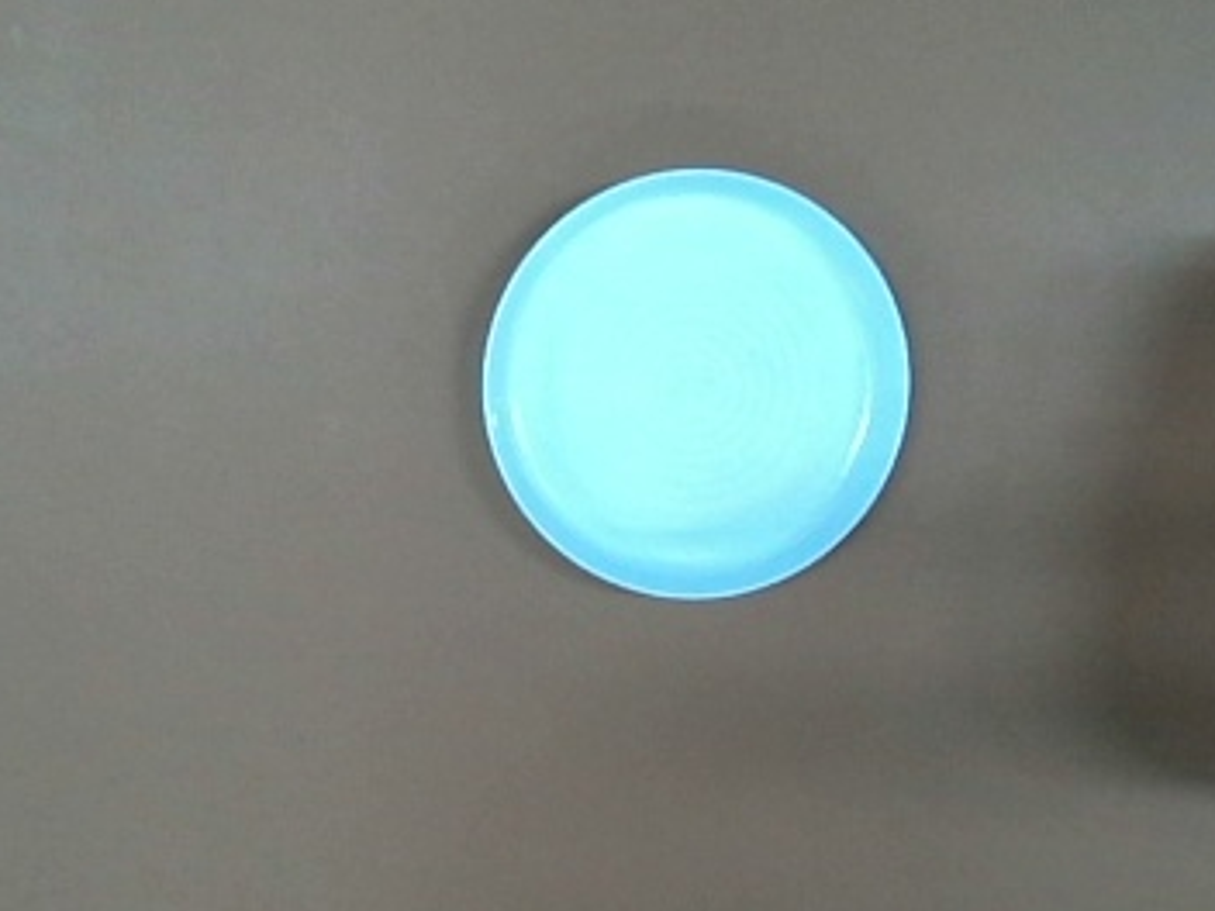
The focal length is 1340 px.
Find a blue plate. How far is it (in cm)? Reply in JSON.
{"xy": [702, 384], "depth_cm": 59.4}
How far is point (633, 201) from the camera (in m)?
0.58
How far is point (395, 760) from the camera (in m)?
0.62
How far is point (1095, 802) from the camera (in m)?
0.63
